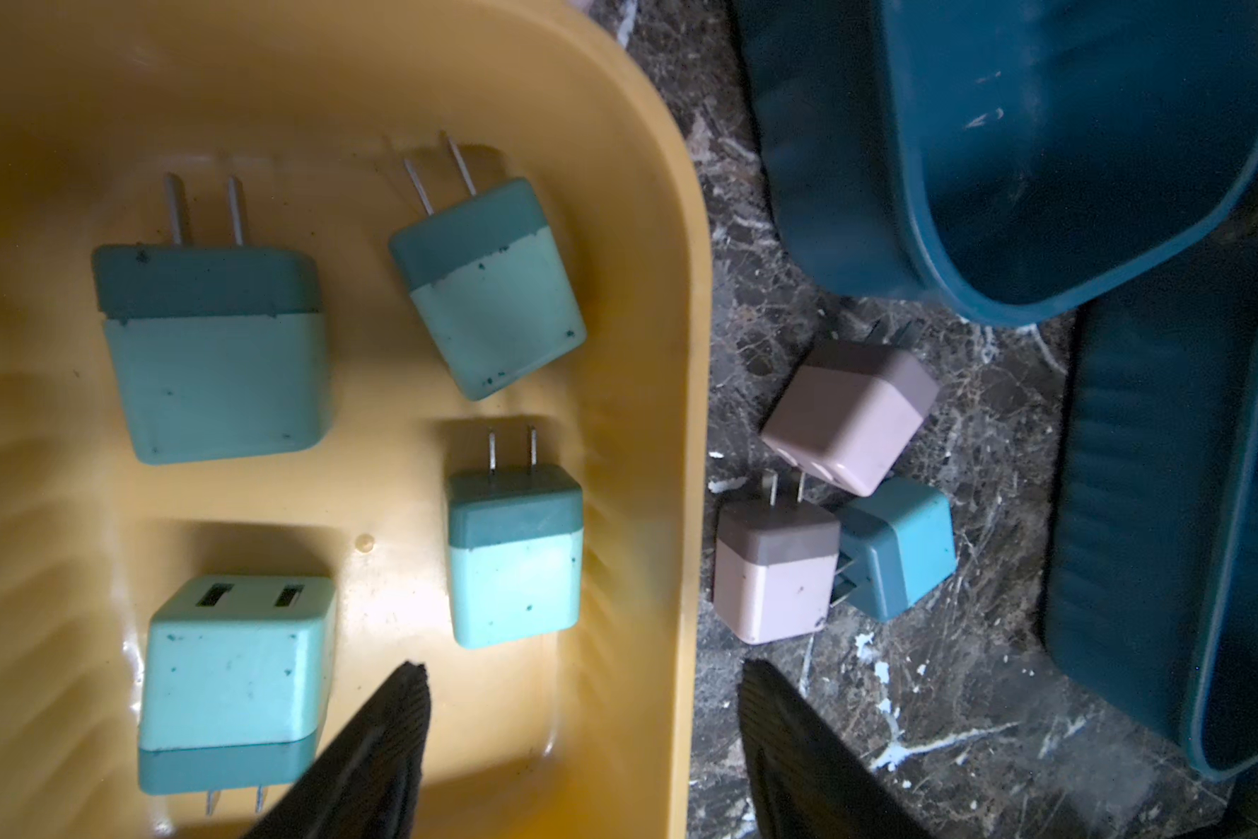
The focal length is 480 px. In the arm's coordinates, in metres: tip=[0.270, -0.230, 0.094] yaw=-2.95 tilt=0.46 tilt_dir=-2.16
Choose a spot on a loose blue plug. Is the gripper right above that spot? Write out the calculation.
Loose blue plug: pixel (898, 547)
Spot straight below the gripper: (525, 570)
Offset right in the picture ≈ 0.149 m
Offset up in the picture ≈ -0.013 m (measured parallel to the ground, though from here the point appears above the landing spot)
Picture right, in the arm's axes = (cos(yaw), sin(yaw)) = (cos(-2.95), sin(-2.95)) = (-0.982, -0.190)
Picture up, in the arm's axes = (-sin(yaw), cos(yaw)) = (0.190, -0.982)
Move = offset right × picture right + offset up × picture up = 0.149 × (-0.982, -0.190) + (-0.013) × (0.190, -0.982) = (-0.149, -0.016) m
Target = tip + move = (0.270, -0.230) + (-0.149, -0.016) = (0.121, -0.246) m
Length of the move = √((-0.149)² + (-0.016)²) = 0.150 m
Lined up (within 0.02 m)? 0.150 ≥ 0.02, so no
